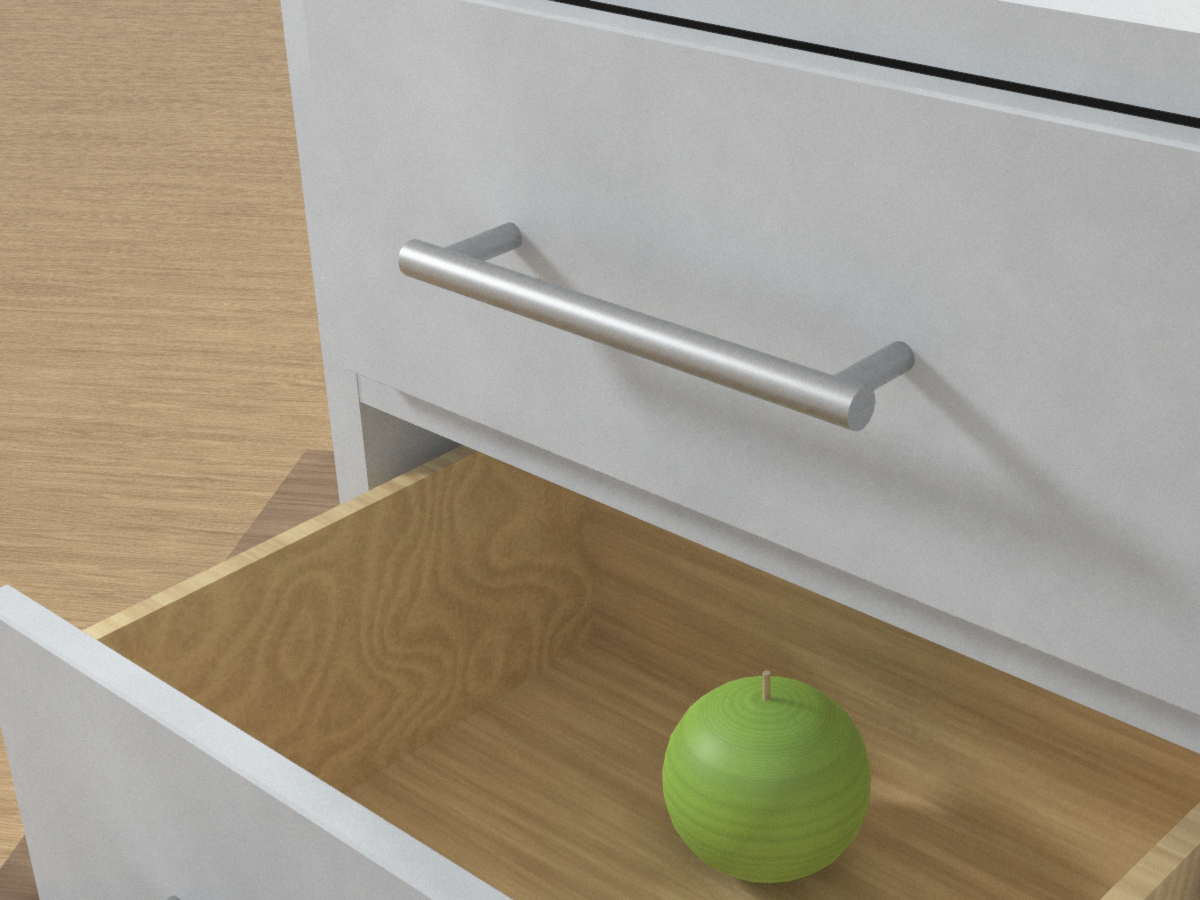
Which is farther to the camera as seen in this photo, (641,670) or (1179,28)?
(641,670)

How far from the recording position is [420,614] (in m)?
0.687

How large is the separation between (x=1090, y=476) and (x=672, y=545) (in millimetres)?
287

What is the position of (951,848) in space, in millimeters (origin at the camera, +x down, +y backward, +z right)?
(135, -645, 119)

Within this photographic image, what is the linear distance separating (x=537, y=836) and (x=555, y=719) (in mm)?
70

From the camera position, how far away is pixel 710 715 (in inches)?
24.29

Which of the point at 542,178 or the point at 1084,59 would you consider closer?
the point at 1084,59

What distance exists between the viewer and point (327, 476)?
951 mm

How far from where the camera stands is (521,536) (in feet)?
2.349

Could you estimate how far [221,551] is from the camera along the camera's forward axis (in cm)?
257.4

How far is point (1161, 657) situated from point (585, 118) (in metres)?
0.206

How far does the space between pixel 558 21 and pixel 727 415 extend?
4.54 inches

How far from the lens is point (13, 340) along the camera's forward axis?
3.250m

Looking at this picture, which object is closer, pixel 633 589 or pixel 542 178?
pixel 542 178

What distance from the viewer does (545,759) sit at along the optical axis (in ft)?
2.292

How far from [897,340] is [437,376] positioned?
0.608 feet

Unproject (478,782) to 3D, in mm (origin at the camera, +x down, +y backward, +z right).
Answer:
(121, -688, -44)

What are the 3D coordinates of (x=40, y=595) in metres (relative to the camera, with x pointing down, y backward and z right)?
(0.191, -2.490, -0.735)

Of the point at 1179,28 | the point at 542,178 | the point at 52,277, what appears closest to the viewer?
the point at 1179,28

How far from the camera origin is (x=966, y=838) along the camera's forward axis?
649mm

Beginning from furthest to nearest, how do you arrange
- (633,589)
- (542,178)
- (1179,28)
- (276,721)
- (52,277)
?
(52,277), (633,589), (276,721), (542,178), (1179,28)

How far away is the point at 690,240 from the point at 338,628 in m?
0.226

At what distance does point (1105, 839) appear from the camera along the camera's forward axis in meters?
0.616
